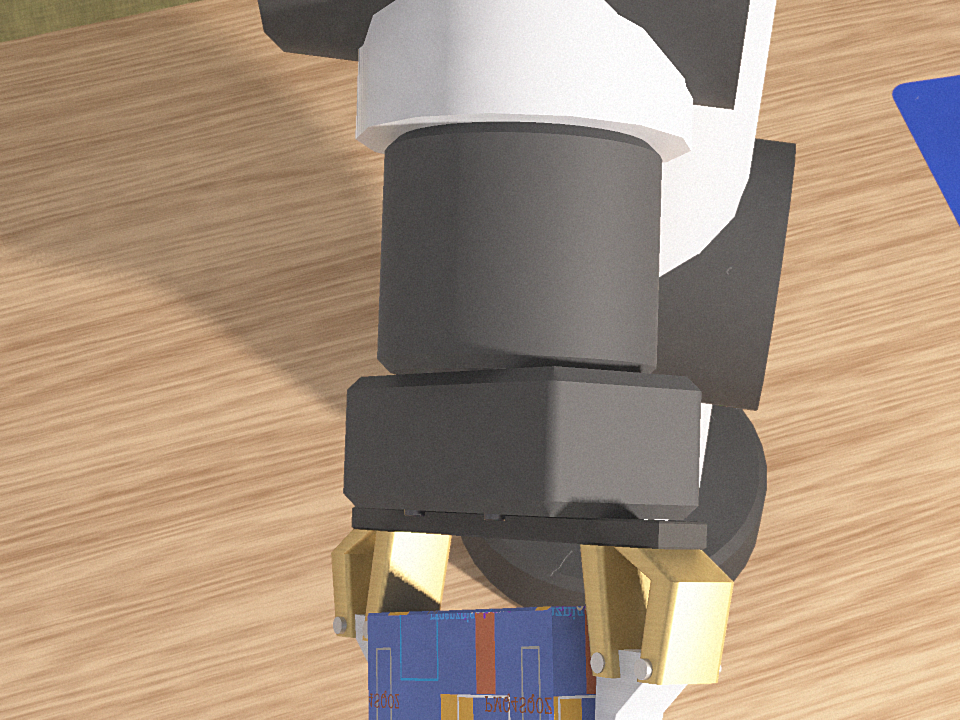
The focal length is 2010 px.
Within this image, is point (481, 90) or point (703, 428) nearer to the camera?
point (481, 90)

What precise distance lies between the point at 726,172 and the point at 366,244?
0.344 meters

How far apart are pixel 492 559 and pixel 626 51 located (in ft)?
1.459

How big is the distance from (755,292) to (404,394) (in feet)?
0.922

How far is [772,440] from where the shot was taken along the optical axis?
947mm

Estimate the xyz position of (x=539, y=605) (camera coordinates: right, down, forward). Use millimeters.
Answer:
(26, 106, 872)

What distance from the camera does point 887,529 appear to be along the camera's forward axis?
0.914m

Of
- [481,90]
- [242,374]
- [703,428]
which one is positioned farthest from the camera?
[242,374]

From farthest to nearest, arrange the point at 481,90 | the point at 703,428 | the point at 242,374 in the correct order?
the point at 242,374, the point at 703,428, the point at 481,90

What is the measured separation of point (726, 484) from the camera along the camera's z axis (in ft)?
2.907

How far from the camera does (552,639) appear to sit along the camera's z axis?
44.7 cm

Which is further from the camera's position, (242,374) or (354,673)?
(242,374)

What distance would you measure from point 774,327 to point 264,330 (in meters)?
0.251

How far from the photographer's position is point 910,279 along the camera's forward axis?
1.014 metres

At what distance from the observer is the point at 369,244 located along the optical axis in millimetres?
1027

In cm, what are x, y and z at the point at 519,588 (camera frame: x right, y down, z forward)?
(1.7, 9.9, 87.2)

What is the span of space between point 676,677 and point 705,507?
1.495 ft

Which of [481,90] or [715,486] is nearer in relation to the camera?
[481,90]

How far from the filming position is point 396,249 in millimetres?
473

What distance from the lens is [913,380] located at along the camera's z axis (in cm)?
97.1

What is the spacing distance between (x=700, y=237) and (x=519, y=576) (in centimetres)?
20.2

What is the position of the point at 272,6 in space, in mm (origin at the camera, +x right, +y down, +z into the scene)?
(-49, -84, 479)

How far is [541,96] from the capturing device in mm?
452
